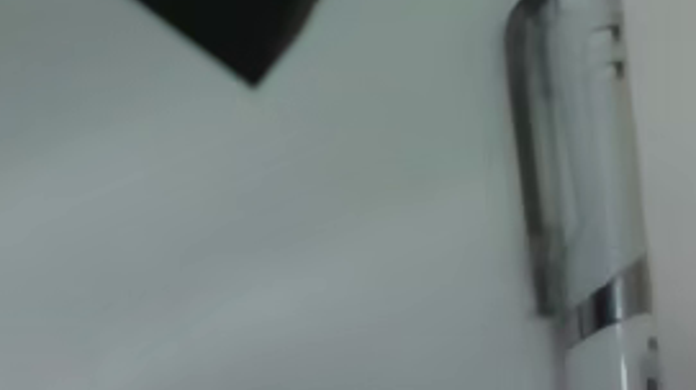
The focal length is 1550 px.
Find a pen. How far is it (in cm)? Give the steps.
Pixel: (563, 42)
Edge pixels: (537, 296), (647, 284)
Apparent size = sqrt((647 - 537)^2 + (296 - 284)^2) = 111 px
Real size ≈ 1.4 cm
Distance from the camera = focal length * real size / apparent size = 1550 * 1.4 / 111 = 19.5 cm
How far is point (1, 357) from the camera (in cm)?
20.7
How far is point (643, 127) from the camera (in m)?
0.21
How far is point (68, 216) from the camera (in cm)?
21.1
